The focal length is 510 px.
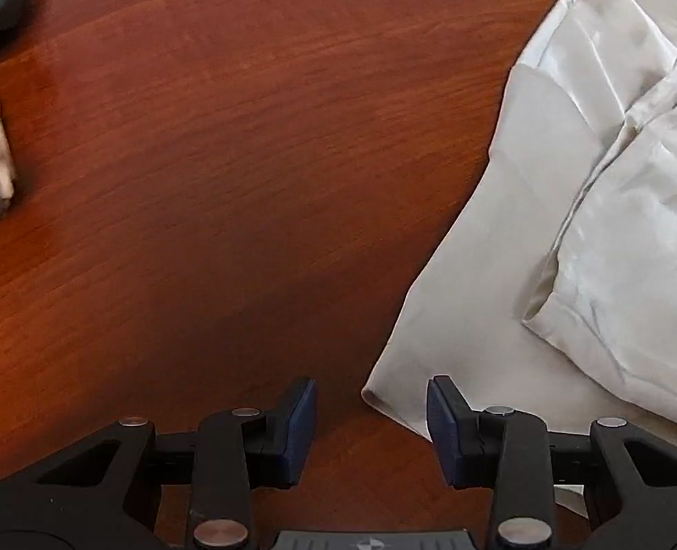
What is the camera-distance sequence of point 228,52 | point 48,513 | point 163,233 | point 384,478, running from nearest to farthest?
point 48,513 → point 384,478 → point 163,233 → point 228,52

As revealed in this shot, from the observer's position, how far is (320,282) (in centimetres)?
22.0

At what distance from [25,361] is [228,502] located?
0.170 metres

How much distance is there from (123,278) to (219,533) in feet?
0.561

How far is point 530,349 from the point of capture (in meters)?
0.203

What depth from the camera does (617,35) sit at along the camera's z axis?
0.296 meters

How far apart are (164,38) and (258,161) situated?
107 millimetres

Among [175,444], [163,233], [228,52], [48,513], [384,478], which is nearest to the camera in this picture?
[48,513]

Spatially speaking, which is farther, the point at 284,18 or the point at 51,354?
the point at 284,18

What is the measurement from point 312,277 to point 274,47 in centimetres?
13.9

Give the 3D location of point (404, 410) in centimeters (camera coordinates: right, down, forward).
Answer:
(2.5, 5.1, 19.1)

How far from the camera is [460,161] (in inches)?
9.90

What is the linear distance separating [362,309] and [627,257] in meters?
0.132

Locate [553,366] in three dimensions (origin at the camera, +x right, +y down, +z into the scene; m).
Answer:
(0.089, 0.039, 0.201)

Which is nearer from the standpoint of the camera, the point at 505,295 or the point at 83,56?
the point at 505,295

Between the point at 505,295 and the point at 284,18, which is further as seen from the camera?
the point at 284,18

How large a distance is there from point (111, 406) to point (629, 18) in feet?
1.316

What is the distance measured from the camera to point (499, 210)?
0.756 ft

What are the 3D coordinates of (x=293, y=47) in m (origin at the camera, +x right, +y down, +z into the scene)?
(-0.027, -0.127, 0.271)

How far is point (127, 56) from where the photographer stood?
0.848ft

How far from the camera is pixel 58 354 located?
19.5cm

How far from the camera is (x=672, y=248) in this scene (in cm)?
22.5

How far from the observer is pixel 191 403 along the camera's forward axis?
19.4 cm
